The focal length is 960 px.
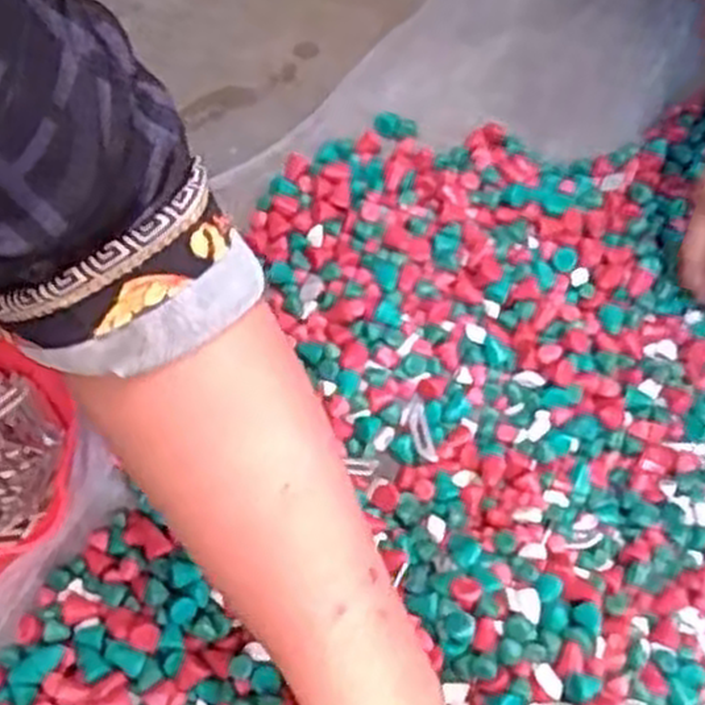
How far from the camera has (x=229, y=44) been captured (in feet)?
2.072

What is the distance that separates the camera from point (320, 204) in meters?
0.579

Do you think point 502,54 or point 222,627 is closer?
point 222,627

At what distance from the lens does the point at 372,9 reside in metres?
0.652

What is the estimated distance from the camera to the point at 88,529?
47.7 cm

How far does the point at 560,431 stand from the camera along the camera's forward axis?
0.532 m

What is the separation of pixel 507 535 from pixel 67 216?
28.9 cm

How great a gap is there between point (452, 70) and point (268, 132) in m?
0.128

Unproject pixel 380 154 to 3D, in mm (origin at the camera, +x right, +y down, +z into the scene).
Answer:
(16, -118, 599)

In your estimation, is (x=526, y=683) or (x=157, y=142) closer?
(x=157, y=142)

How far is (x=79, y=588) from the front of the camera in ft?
1.520

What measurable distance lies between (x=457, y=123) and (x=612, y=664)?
1.122 ft

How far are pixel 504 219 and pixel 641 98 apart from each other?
0.129 m

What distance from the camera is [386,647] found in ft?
1.045

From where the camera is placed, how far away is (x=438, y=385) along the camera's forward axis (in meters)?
0.544

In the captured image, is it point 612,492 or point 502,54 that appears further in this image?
point 502,54

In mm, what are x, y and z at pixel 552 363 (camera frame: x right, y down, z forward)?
(110, 7, 542)

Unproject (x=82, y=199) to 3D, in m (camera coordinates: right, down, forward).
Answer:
(-0.080, -0.045, 0.285)

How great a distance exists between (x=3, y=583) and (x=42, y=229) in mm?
220

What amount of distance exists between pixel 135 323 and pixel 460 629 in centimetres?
22.2

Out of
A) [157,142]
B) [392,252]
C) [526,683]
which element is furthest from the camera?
[392,252]

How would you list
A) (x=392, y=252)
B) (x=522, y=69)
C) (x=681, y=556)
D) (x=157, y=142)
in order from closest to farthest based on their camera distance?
1. (x=157, y=142)
2. (x=681, y=556)
3. (x=392, y=252)
4. (x=522, y=69)

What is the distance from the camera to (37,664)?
0.442 metres
